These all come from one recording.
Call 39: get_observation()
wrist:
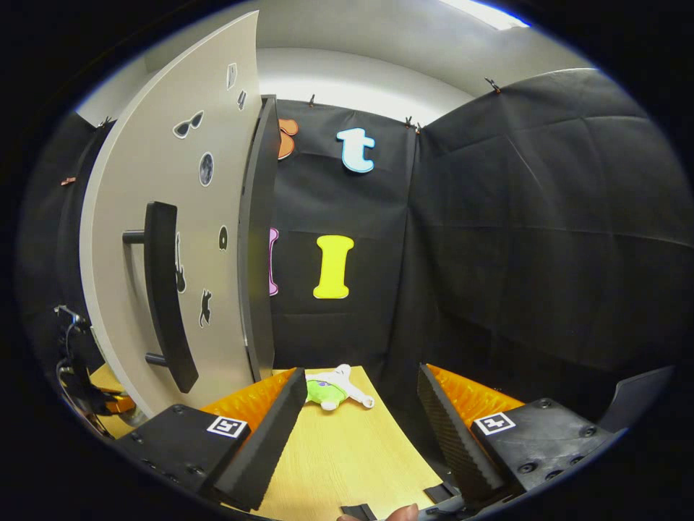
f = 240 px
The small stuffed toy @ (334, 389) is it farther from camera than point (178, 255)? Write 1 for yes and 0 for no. 1
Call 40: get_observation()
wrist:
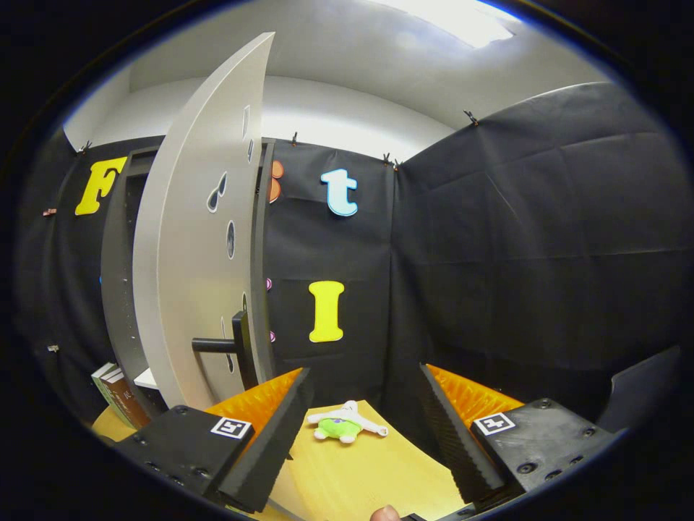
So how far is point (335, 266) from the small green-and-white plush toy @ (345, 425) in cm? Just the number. 73.8
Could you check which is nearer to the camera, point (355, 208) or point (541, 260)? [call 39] point (541, 260)
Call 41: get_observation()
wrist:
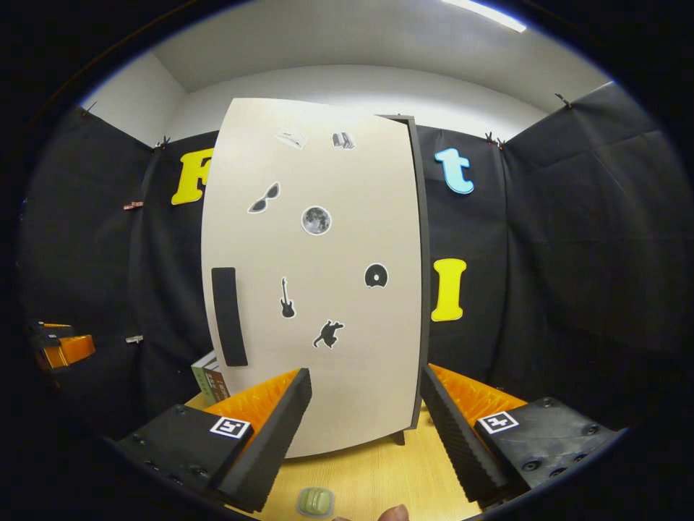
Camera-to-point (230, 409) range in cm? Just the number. 8.0
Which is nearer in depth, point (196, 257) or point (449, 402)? point (449, 402)
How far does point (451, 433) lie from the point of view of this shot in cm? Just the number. 6.8
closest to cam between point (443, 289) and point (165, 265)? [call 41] point (165, 265)
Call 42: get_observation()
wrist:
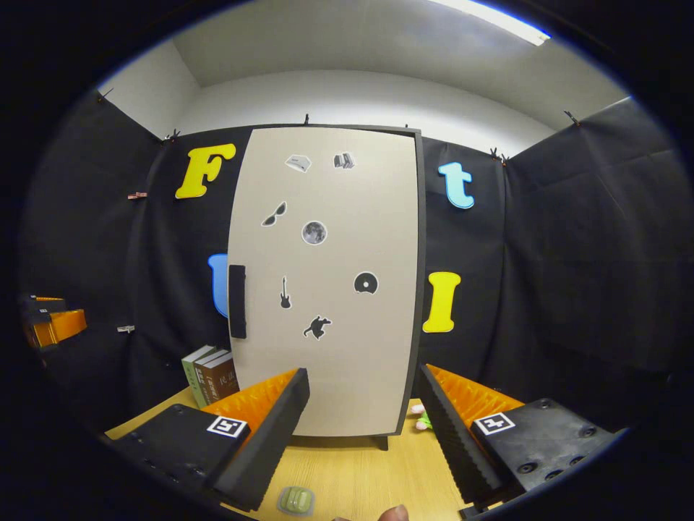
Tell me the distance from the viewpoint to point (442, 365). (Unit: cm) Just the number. 98.6
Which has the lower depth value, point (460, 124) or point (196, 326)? point (196, 326)
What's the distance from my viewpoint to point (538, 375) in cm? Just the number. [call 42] 58.8
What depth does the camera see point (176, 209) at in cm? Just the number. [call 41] 66.3
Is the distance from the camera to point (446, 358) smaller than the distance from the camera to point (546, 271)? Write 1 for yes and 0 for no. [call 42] 0
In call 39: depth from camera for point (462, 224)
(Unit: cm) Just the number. 78.3
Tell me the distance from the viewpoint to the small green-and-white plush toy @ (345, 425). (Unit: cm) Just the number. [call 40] 54.3
